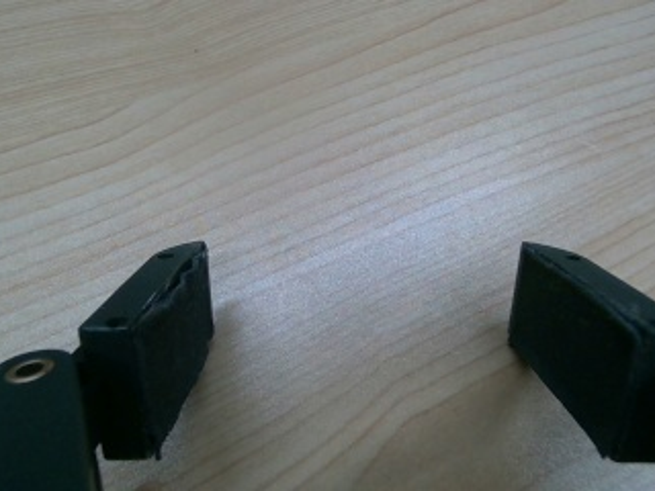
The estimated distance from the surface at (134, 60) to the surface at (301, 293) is 10.6 centimeters.
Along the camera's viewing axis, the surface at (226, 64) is 15.1 centimeters out.
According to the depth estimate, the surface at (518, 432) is 9.6 centimeters from the camera.
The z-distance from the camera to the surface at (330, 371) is 10.1 centimeters.
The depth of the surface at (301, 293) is 11.1 centimeters.
